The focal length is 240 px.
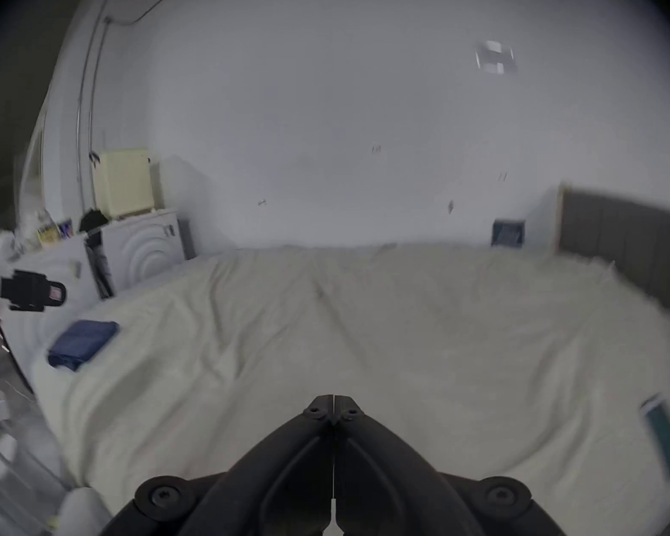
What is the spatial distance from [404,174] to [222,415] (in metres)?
1.129

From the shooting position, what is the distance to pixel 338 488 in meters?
0.066

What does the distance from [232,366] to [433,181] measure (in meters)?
1.083

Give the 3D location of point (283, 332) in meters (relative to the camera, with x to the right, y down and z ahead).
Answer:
(-0.107, 0.133, 0.485)

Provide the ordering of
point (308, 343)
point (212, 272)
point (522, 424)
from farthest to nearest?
1. point (212, 272)
2. point (308, 343)
3. point (522, 424)

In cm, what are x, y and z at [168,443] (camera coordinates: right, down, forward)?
(-22.9, 23.3, 21.7)

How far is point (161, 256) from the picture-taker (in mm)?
1211

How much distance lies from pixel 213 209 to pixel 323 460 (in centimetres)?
159.9

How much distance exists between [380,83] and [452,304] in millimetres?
1062

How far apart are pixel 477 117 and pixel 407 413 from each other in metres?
1.231

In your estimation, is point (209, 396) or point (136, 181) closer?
point (209, 396)

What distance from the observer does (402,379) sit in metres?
0.339

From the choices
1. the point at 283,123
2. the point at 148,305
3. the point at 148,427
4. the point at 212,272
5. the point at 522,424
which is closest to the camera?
the point at 522,424

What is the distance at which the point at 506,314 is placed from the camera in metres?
0.464

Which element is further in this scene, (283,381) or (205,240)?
(205,240)

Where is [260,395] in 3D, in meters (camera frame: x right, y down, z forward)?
(-0.112, 0.189, 0.319)

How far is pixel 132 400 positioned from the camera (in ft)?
0.911

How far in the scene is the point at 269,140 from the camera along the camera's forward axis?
117.5 cm

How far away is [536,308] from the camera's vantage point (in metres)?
0.463

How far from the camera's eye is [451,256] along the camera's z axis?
0.922 meters

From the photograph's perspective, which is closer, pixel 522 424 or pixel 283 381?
pixel 522 424

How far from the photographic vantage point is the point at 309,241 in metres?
1.288

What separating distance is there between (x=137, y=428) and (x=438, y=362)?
50.1 cm
